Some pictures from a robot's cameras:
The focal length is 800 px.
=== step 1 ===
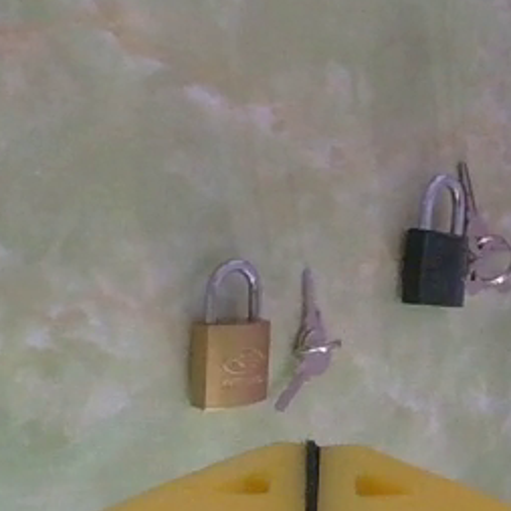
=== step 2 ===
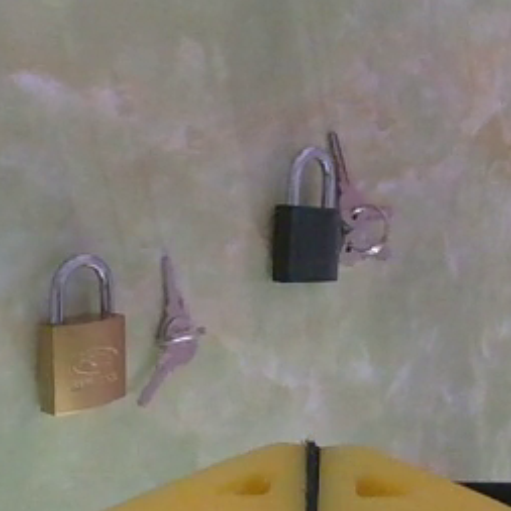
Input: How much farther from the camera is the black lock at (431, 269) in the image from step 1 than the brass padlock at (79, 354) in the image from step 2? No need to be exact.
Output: 0.08 meters
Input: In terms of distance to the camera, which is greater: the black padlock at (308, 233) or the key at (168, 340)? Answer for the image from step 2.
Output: The black padlock
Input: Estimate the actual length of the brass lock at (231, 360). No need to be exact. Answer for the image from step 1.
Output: Approximately 0.04 meters
